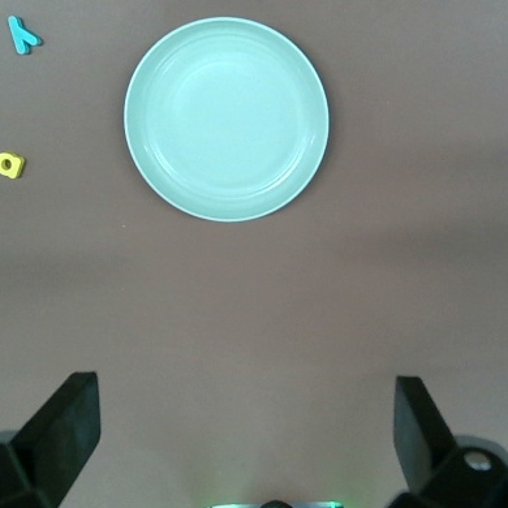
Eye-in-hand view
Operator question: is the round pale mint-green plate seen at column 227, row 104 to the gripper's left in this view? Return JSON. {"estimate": true}
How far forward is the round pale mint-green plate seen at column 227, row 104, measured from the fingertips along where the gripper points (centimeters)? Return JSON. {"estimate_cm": 35.8}
